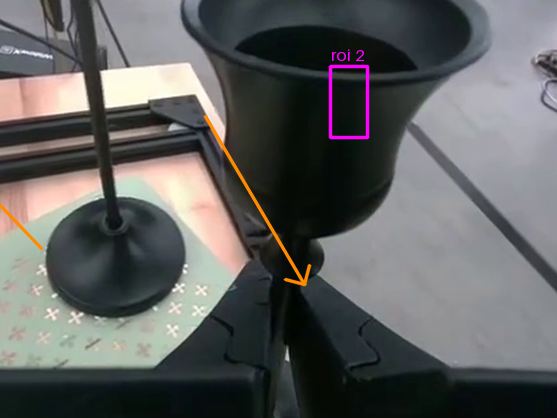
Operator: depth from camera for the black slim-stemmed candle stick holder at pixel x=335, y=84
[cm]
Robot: 6.2 cm
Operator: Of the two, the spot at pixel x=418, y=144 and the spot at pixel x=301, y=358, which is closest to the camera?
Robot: the spot at pixel x=301, y=358
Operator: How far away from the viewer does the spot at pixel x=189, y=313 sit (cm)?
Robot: 20.9 cm
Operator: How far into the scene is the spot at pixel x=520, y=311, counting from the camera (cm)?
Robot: 157.4 cm
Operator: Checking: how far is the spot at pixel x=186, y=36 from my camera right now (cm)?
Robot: 223.4 cm
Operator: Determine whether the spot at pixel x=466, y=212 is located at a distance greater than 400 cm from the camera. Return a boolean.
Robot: false
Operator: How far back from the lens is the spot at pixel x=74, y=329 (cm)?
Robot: 19.1 cm
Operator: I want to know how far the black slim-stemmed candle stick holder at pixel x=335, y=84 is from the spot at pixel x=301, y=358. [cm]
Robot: 5.0 cm
